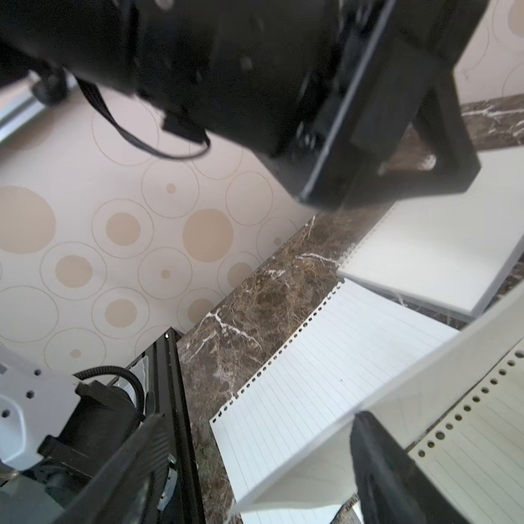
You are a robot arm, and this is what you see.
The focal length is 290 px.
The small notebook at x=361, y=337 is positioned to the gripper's right.
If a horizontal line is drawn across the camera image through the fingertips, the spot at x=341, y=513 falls below it.
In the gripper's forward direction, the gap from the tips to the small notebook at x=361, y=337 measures 0.196 meters.
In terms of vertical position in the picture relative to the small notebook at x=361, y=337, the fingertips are further down.
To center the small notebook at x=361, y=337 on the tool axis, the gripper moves 0.113 meters to the right and 0.131 meters down.
